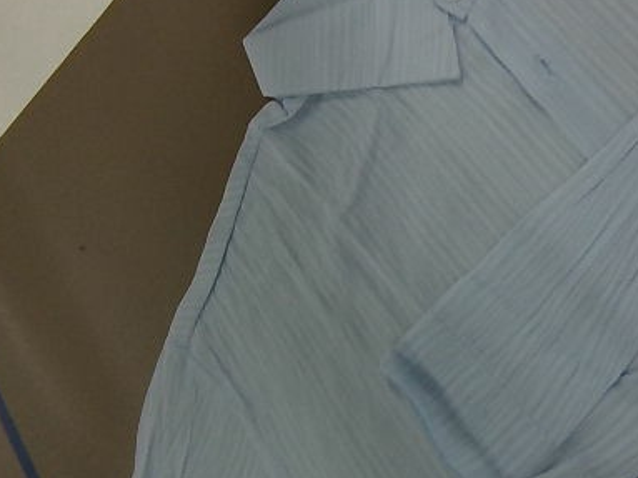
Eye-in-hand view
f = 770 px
**Question:** how far away is the spot at (282,440) from the spot at (315,195)
(in centimetres) Format: JSON
**Answer:** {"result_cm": 13.7}

**Question:** Need depth of the spot at (130,358) from the camera. (in centimetres) Format: JSON
**Answer:** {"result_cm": 49.3}

**Question:** Work out which of the spot at (82,200) and the spot at (352,150) is closer to the camera. Format: JSON
**Answer:** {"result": "spot at (352,150)"}

